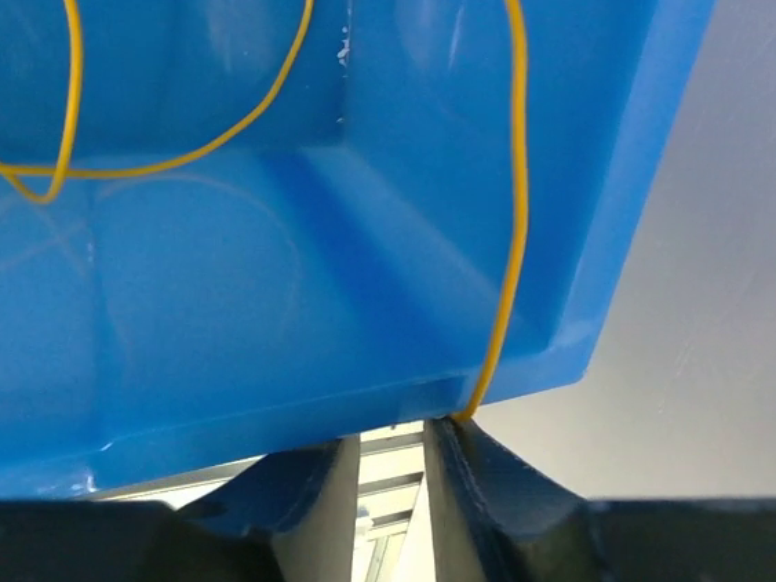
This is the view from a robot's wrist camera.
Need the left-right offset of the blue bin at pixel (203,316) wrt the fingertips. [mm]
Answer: 34 mm left
